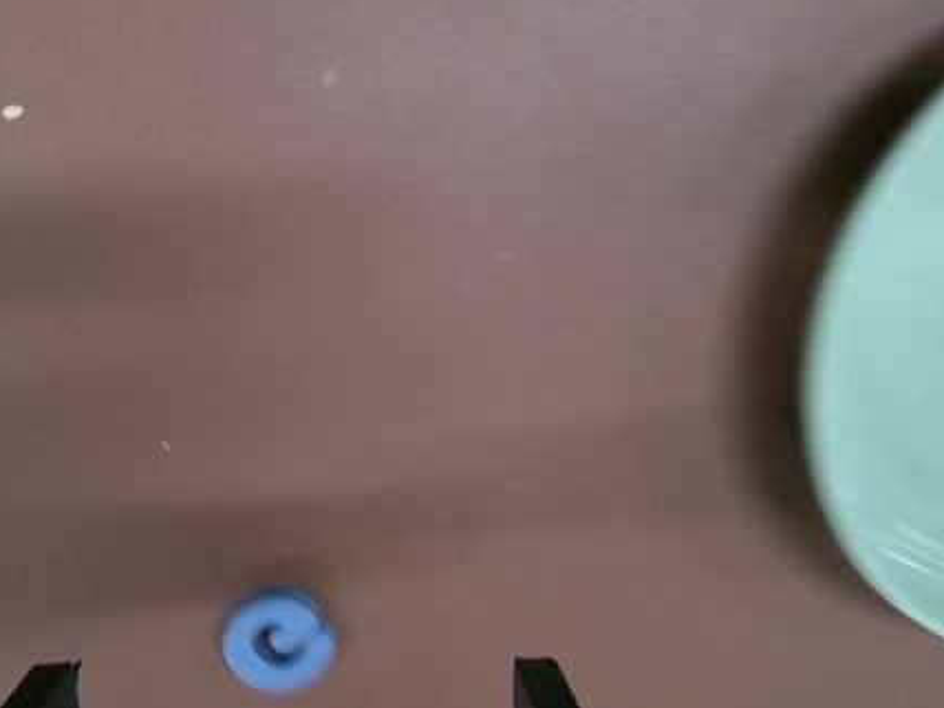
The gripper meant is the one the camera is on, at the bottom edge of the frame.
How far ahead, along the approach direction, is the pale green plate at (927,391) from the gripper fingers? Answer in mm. 89
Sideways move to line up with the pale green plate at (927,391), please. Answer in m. right: 0.181
